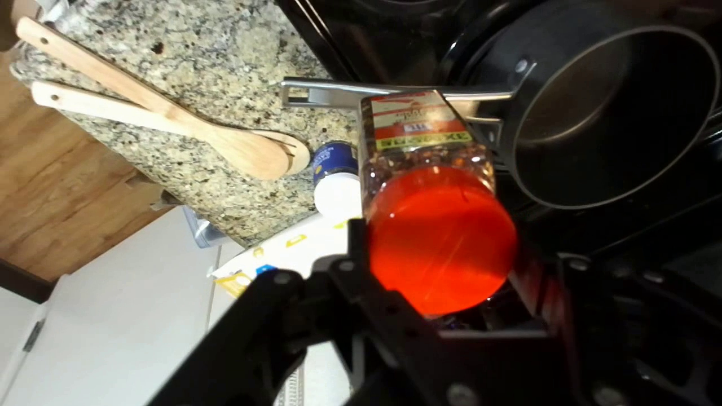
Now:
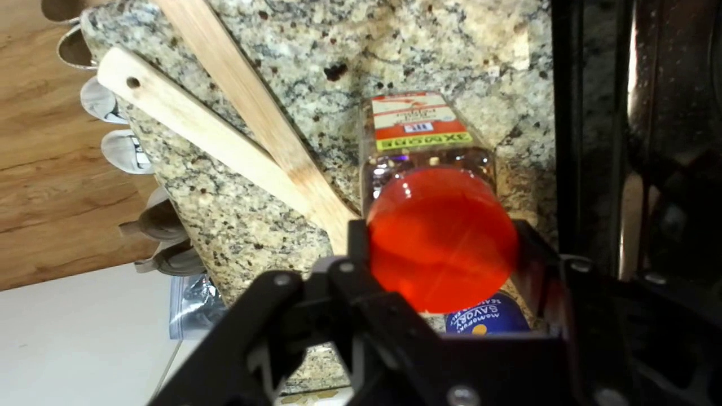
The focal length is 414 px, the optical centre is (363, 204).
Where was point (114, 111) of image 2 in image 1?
hidden
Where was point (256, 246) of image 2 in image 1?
[178, 163]
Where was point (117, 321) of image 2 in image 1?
[173, 255]
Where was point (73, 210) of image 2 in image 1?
[105, 185]
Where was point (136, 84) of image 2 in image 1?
[57, 97]
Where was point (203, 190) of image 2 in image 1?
[130, 142]
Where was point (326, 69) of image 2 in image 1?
[151, 48]
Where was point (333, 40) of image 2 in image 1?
[145, 31]
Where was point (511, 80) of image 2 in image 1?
[260, 13]
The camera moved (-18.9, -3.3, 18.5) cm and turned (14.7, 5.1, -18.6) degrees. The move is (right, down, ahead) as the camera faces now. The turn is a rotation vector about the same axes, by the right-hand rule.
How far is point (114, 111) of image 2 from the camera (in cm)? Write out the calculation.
Match in image 1: hidden, so can't triangulate
Estimated depth ~ 65.5 cm
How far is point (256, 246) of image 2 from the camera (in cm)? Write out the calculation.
Match in image 1: (178, 163)
Lens distortion: small
Without the rotation = (178, 163) rotated by (-14.7, -5.1, 18.6) degrees = (141, 203)
Parallax in x = 141 - 256 = -115 px
Pixels from centre = 141 - 363 = -222 px
Depth = (focal length * move right - pixels from centre * move ahead) / parallax = (414 * (-18.9) - (-222) * 18.5) / (-115) = (-7824.6 - (-4107)) / (-115) = -3717.6 / (-115) = 32.3 cm
